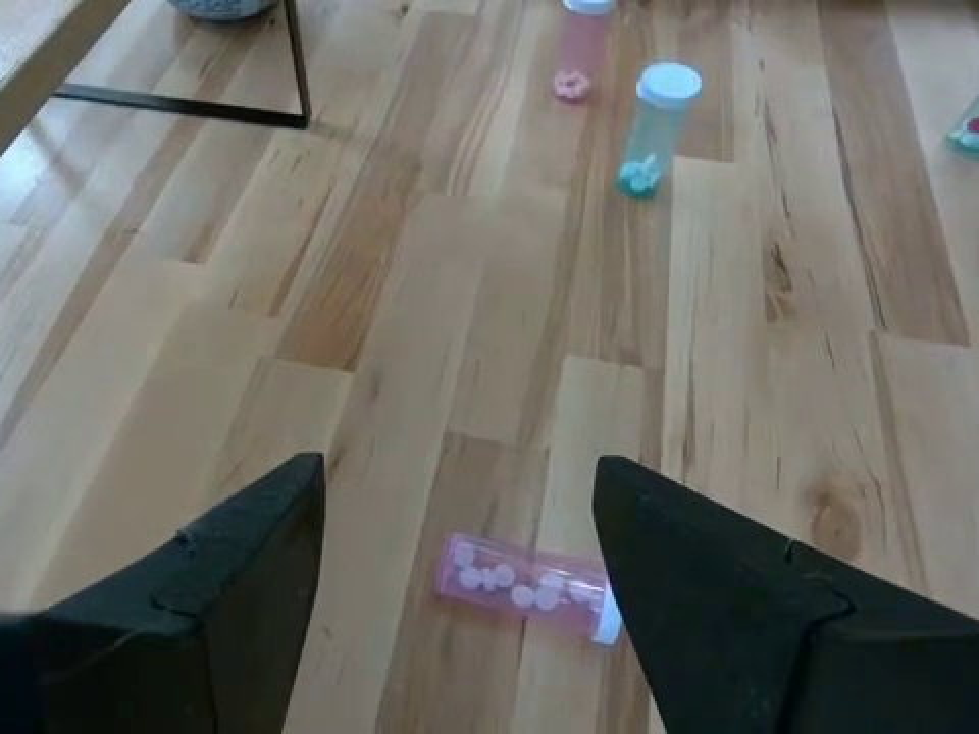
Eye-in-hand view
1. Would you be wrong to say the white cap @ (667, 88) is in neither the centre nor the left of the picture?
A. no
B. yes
A
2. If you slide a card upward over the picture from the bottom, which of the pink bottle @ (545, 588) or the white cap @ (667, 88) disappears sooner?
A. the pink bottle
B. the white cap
A
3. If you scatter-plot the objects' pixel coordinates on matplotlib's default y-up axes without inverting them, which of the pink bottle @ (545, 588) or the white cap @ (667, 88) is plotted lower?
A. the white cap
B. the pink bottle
A
